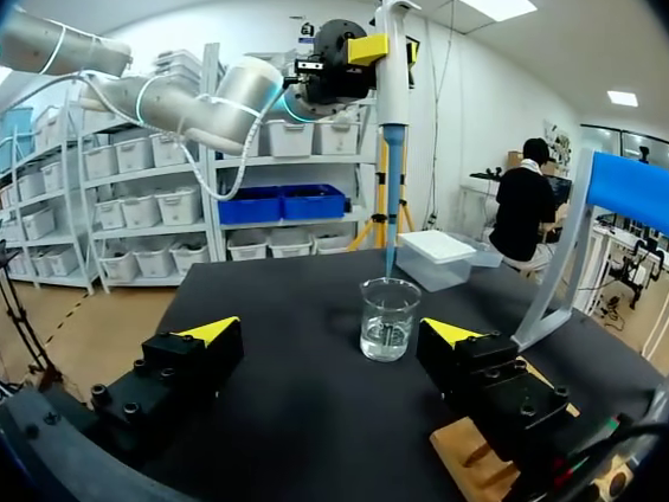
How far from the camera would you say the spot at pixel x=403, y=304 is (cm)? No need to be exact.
From the look of it, the spot at pixel x=403, y=304 is 27 cm from the camera.

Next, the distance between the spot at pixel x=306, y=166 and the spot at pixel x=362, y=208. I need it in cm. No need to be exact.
A straight line from the spot at pixel x=306, y=166 to the spot at pixel x=362, y=208 would be 65 cm long.

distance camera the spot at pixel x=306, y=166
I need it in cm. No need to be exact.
Measured from the camera, the spot at pixel x=306, y=166 is 205 cm away.

